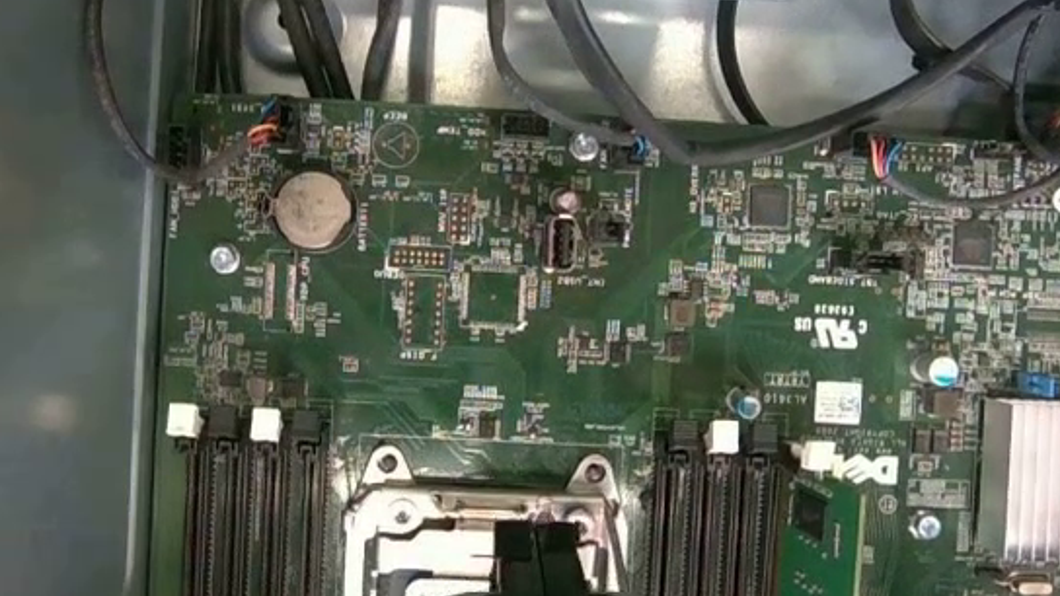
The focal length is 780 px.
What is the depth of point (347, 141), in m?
0.207
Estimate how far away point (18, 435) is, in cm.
14.7
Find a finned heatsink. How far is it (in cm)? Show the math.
Pixel: (1047, 472)
Edge pixels: (1046, 562), (1049, 401)
Size in pixels = √((1049 − 1046)² + (562 − 401)²) = 161 px
Real size ≈ 4.3 cm
Depth = focal length × real size ÷ size in pixels = 780 × 4.3 ÷ 161 = 20.8 cm
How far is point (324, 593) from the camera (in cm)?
20.6
